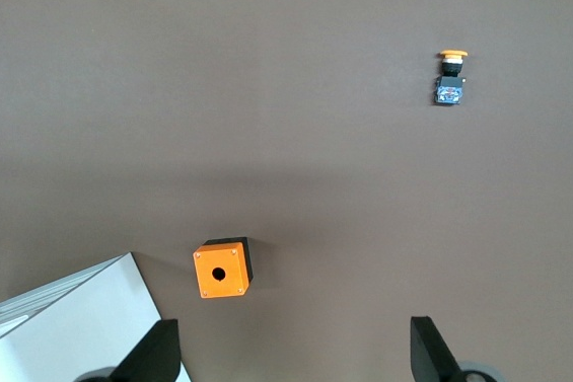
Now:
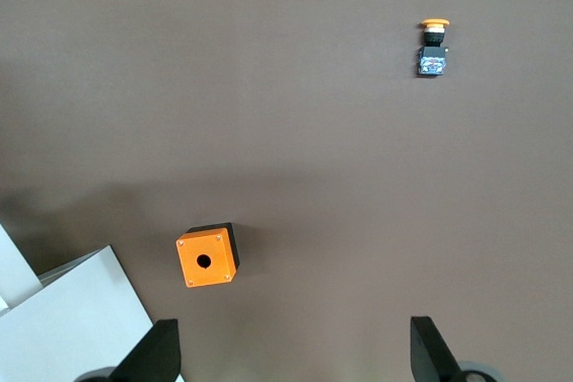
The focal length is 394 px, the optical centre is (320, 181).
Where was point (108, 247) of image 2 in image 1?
[128, 254]
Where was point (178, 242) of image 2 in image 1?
[196, 254]
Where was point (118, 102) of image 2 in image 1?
[145, 117]
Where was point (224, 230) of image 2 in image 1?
[240, 245]
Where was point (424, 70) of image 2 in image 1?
[441, 99]
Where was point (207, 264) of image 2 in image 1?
[221, 277]
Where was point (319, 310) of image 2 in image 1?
[328, 327]
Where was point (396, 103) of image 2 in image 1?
[412, 130]
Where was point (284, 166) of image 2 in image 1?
[300, 185]
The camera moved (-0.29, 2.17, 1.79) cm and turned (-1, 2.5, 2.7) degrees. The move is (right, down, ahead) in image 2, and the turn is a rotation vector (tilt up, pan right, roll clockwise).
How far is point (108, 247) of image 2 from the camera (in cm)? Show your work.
In image 1: (128, 254)
Lens distortion: small
Corrected for the turn = (128, 254) rotated by (1, -2.5, -2.7) degrees = (111, 258)
Disparity in y = 258 − 247 = 11 px
Pixels from centre = 258 − 181 = 77 px
Depth = (focal length × move down − pixels from centre × move ahead) ÷ disparity = (394 × 2.17 − 77 × 1.79) ÷ 11 = (854.98 − 137.83) ÷ 11 = 717.15 ÷ 11 = 65.2 cm
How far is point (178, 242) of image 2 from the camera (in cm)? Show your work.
In image 1: (196, 254)
Lens distortion: small
Corrected for the turn = (196, 254) rotated by (1, -2.5, -2.7) degrees = (181, 254)
Disparity in y = 254 − 242 = 12 px
Pixels from centre = 254 − 181 = 73 px
Depth = (focal length × move down − pixels from centre × move ahead) ÷ disparity = (394 × 2.17 − 73 × 1.79) ÷ 12 = (854.98 − 130.67) ÷ 12 = 724.31 ÷ 12 = 60.4 cm
